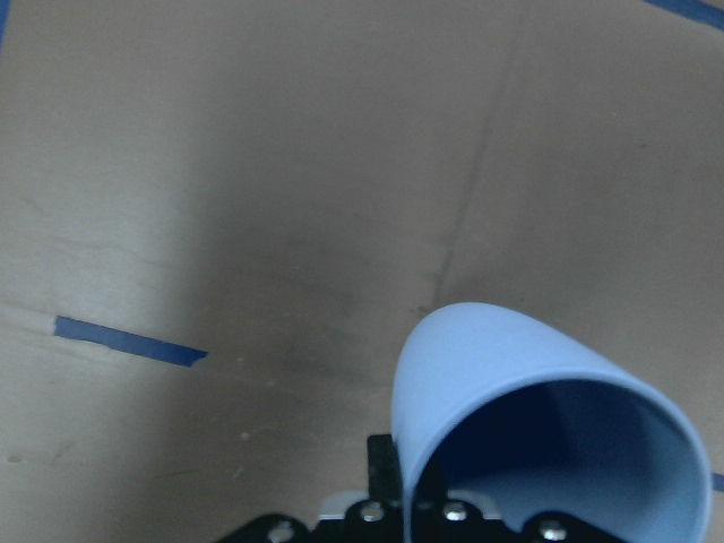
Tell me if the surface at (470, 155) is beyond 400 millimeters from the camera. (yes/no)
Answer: no
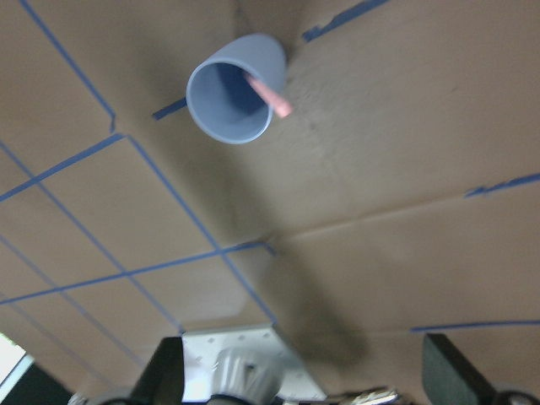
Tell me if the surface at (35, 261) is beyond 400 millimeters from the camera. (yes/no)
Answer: yes
